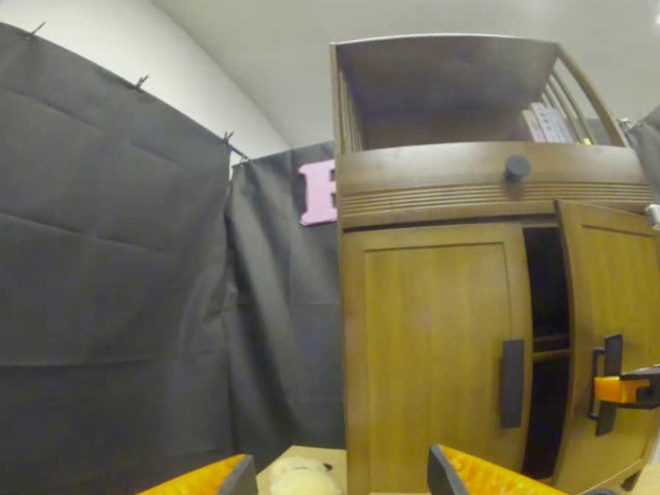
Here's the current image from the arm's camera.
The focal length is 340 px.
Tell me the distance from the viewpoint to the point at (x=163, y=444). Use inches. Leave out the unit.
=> 34.0
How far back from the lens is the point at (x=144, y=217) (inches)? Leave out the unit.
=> 44.7
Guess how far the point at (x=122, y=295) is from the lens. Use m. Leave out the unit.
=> 0.956
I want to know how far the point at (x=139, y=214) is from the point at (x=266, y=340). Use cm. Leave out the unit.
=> 79.0
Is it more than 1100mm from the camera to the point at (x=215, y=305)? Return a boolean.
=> true
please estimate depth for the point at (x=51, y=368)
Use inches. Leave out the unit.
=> 25.1
